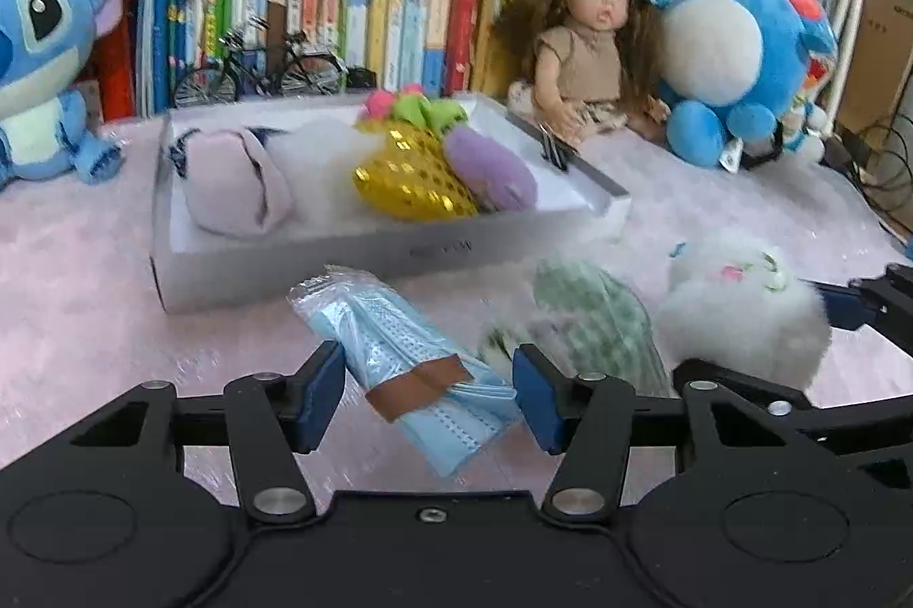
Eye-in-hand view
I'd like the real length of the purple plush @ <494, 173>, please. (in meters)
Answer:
0.07
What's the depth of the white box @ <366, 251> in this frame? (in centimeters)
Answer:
26
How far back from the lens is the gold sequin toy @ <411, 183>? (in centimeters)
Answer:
29
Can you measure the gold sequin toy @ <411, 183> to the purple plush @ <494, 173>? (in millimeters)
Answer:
53
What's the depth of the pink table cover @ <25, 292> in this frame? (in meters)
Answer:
0.22
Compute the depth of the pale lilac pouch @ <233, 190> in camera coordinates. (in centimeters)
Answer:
27
